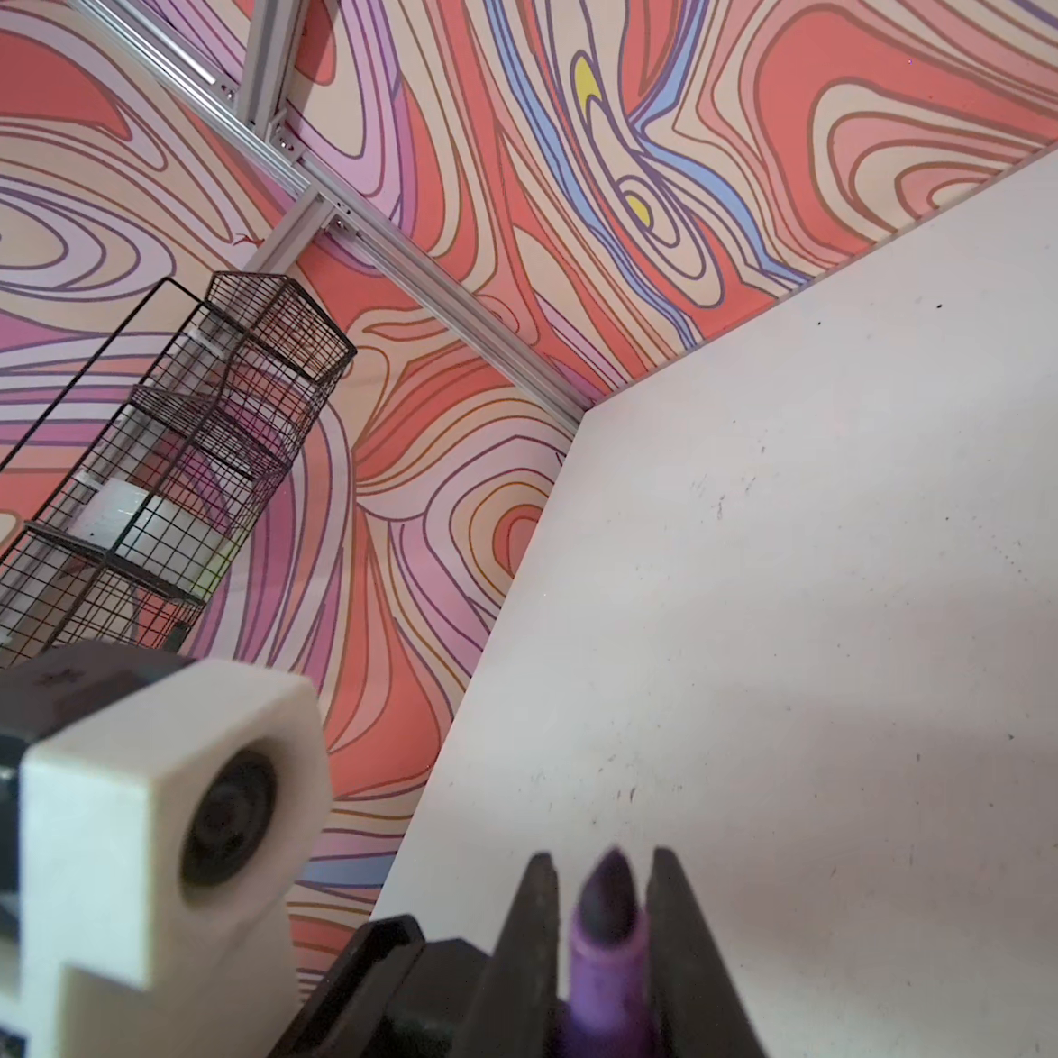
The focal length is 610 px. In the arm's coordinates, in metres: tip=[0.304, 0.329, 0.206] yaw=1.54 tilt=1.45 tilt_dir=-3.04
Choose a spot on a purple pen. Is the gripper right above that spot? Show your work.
Purple pen: pixel (610, 946)
Where the gripper would land: (586, 884)
Gap right in the image ≈ 0.014 m
Gap up in the image ≈ -0.015 m
Image right, in the arm's axes = (cos(yaw), sin(yaw)) = (cos(1.54), sin(1.54)) = (0.031, 1.000)
Image up, in the arm's axes = (-sin(yaw), cos(yaw)) = (-1.000, 0.031)
Move = gap right × image right + gap up × image up = 0.014 × (0.031, 1.000) + (-0.015) × (-1.000, 0.031) = (0.015, 0.014) m
New position = tip + move = (0.304, 0.329) + (0.015, 0.014) = (0.319, 0.343) m
Length of the move = √(0.015² + 0.014²) = 0.021 m
Lined up (within 0.02 m)? 0.021 ≥ 0.02, so no
